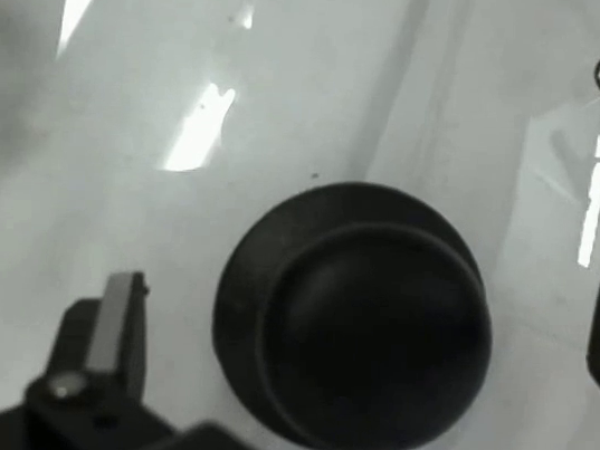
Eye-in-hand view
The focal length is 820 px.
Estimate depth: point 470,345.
181 millimetres

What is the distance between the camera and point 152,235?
205 millimetres

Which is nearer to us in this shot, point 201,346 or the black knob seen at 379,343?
the black knob seen at 379,343

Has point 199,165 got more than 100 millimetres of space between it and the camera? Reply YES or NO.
YES

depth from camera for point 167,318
207 millimetres

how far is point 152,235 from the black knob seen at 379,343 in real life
65 millimetres

